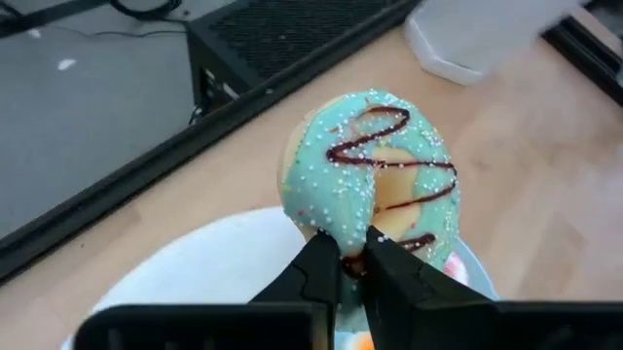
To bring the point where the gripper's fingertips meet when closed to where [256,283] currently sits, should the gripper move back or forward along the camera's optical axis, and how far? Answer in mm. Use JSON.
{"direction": "forward", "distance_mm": 140}

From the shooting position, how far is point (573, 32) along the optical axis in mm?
502

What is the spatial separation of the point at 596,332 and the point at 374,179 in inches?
2.74

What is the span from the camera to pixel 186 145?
0.265 metres

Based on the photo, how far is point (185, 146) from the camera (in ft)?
0.867

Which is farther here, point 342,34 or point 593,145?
point 593,145

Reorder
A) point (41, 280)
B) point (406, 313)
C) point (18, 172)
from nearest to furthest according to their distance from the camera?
point (406, 313) < point (41, 280) < point (18, 172)

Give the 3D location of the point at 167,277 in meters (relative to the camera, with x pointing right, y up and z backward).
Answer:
(-0.109, -0.074, -0.234)

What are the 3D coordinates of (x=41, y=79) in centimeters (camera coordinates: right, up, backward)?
(-93.8, 34.1, -107.3)

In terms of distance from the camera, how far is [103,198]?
0.768 ft

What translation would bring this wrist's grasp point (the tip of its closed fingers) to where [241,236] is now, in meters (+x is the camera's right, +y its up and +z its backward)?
(-0.070, -0.029, -0.150)

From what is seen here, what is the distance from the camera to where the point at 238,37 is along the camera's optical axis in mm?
561

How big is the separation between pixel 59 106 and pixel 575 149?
138.1cm

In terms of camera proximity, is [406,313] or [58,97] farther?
[58,97]

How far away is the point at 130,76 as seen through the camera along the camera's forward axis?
1161mm

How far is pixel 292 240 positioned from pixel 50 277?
0.174 m

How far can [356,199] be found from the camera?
0.308 ft

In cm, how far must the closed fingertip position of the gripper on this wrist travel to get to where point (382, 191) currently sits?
2.0

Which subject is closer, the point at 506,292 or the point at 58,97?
the point at 506,292

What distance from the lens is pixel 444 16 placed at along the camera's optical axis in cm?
36.0

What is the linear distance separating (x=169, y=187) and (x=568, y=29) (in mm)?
631

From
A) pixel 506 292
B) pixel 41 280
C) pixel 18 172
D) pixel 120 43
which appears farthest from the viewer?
pixel 120 43

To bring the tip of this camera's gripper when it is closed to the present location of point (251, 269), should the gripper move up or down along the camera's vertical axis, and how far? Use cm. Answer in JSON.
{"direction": "down", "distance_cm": 5.4}

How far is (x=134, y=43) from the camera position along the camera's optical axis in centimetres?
121.9

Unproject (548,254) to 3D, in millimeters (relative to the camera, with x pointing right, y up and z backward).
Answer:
(254, -83, -339)

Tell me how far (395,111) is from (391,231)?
4.2cm

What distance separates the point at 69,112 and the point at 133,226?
1093 mm
